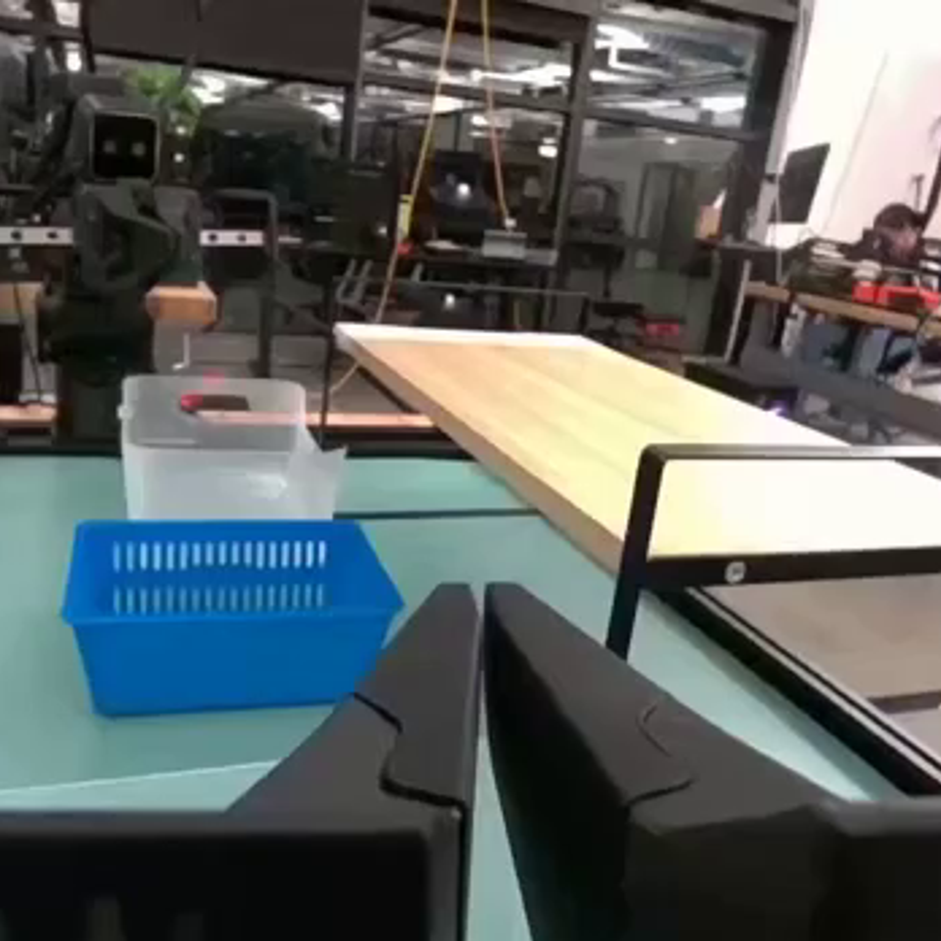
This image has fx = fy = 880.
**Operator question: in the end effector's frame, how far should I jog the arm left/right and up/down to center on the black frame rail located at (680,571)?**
Right: 2.7 in, then down: 2.4 in.

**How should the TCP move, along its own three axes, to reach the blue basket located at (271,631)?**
Left: 3.0 in, then down: 5.8 in, then forward: 10.2 in.

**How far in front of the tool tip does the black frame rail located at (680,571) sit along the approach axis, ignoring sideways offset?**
5.6 in.

